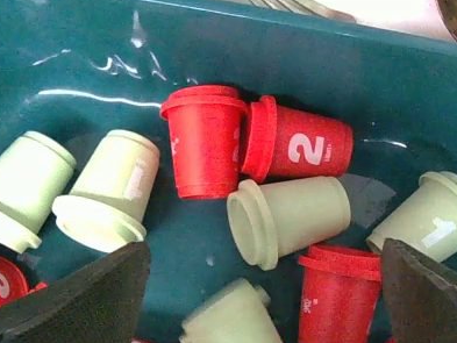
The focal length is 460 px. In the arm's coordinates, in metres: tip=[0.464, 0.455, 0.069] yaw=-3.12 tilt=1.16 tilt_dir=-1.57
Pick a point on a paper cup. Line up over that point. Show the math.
Paper cup: pixel (231, 330)
Where the gripper would land: (247, 272)
Gap right in the image ≈ -0.005 m
Gap up in the image ≈ -0.024 m
Image right, in the arm's axes = (cos(yaw), sin(yaw)) = (cos(-3.12), sin(-3.12)) = (-1.000, -0.022)
Image up, in the arm's axes = (-sin(yaw), cos(yaw)) = (0.022, -1.000)
Move = gap right × image right + gap up × image up = -0.005 × (-1.000, -0.022) + (-0.024) × (0.022, -1.000) = (0.004, 0.024) m
New position = tip + move = (0.464, 0.455) + (0.004, 0.024) = (0.468, 0.479) m
Distance to move = √(0.004² + 0.024²) = 0.024 m
Already lined up (within 0.02 m)? 0.024 ≥ 0.02, so no
